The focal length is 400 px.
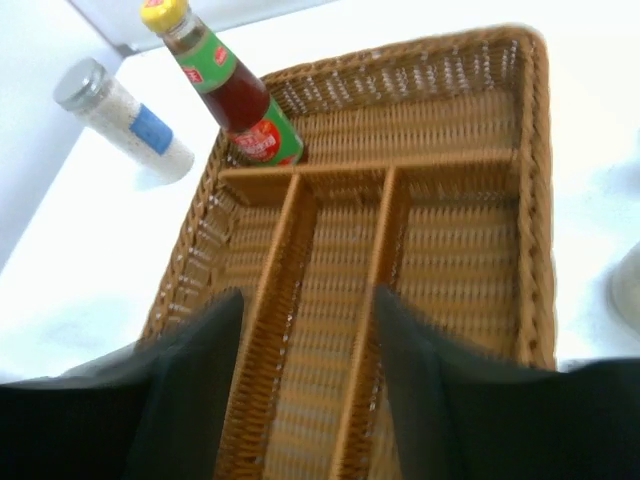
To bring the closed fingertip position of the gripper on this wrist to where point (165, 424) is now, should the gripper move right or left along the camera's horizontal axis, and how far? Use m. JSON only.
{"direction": "left", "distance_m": 0.026}

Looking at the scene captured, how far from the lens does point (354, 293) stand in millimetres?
320

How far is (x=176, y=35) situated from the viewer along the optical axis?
271 millimetres

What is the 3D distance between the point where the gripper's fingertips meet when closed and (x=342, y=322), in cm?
17.1

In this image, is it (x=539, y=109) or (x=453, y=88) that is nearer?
(x=539, y=109)

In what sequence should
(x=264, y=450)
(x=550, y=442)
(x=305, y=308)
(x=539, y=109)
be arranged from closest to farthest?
(x=550, y=442) < (x=539, y=109) < (x=264, y=450) < (x=305, y=308)

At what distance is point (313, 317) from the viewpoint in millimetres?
326

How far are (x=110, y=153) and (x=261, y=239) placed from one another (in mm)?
368

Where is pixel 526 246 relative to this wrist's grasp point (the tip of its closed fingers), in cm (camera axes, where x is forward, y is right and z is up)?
(7.8, 12.4, 1.7)

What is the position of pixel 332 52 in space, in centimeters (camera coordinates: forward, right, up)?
(48.1, 1.3, 23.5)

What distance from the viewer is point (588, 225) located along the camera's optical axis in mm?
276

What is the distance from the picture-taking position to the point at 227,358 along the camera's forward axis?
0.125m

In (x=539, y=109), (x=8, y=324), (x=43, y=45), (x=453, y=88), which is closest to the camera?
(x=539, y=109)

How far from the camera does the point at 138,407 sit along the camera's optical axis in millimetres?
67

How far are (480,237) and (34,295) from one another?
1.831 feet

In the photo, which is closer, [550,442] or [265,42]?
[550,442]

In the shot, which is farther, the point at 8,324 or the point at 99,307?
the point at 8,324

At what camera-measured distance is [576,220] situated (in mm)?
281

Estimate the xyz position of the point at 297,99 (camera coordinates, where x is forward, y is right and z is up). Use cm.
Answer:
(41.6, -2.6, 15.2)

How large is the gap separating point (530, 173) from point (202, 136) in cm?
40.7

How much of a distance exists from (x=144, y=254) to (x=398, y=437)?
42.3 cm

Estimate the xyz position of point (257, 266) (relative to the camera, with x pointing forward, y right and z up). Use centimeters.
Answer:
(37.3, -6.1, -2.2)

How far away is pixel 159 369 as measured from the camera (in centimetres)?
7.6

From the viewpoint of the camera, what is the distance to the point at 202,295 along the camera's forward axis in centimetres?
36.5

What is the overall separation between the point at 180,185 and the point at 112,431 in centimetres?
46.7

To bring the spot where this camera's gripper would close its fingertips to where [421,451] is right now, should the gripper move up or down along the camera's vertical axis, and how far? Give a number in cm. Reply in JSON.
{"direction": "down", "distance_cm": 2.5}

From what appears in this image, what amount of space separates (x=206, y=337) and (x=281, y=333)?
216mm
